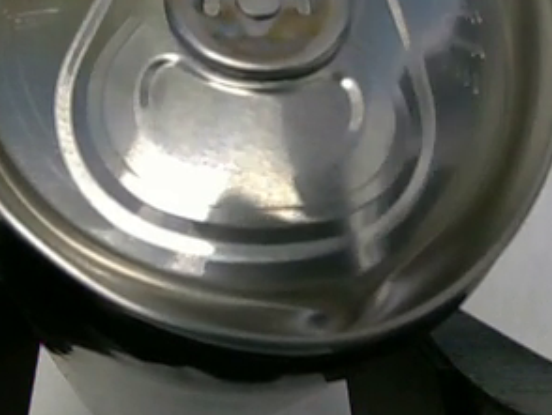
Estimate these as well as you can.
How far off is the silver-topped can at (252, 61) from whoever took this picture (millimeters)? 83 mm
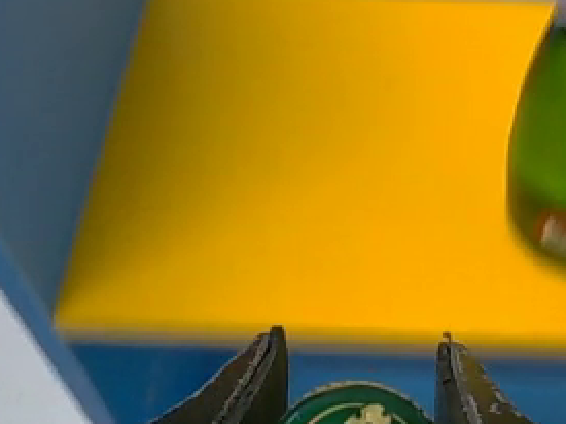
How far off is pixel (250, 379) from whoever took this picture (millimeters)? 118 mm
